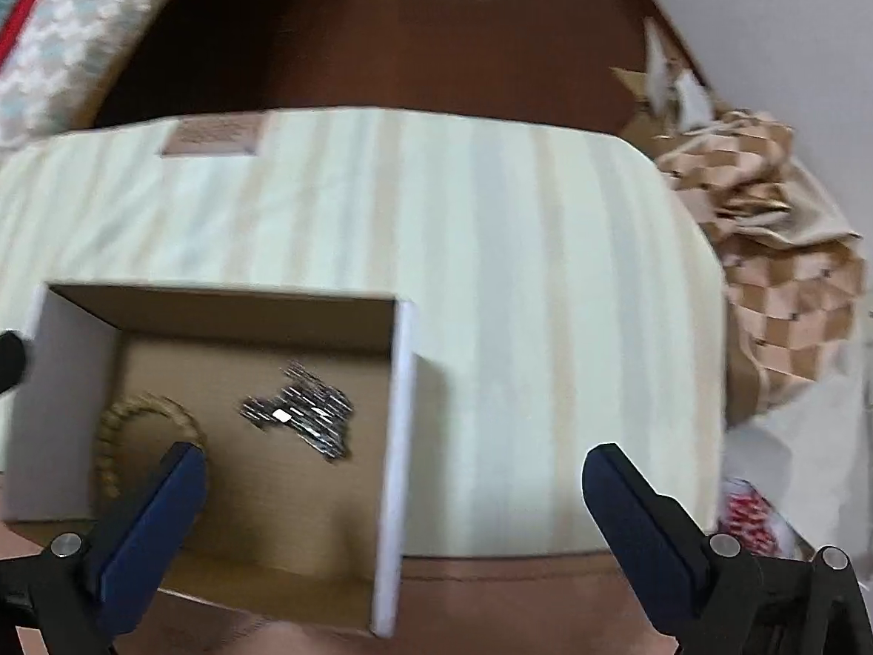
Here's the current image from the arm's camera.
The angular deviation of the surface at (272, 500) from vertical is 90°.
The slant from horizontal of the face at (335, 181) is 1°.
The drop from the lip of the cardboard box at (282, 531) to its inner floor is 2.8 in.
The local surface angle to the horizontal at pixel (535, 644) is 0°.
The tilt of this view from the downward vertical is 18°.
